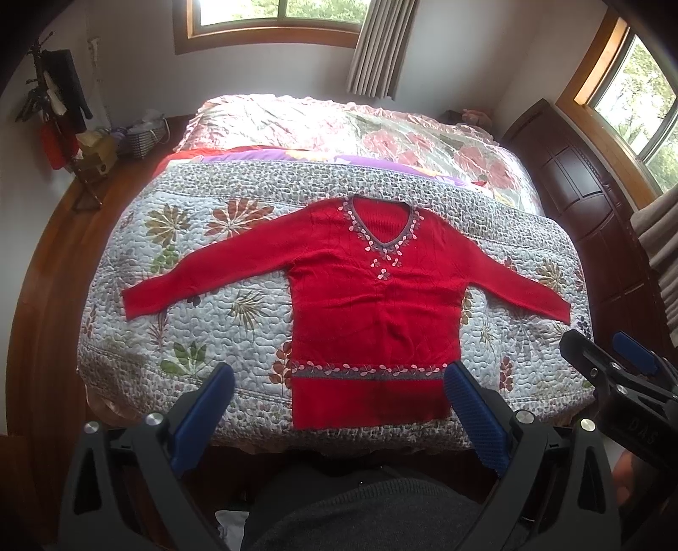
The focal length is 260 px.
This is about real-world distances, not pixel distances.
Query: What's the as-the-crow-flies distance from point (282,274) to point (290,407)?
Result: 298 mm
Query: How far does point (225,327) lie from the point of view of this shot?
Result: 528 mm
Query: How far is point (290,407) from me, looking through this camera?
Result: 498 mm
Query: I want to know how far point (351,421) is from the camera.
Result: 507 mm
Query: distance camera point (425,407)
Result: 530 mm
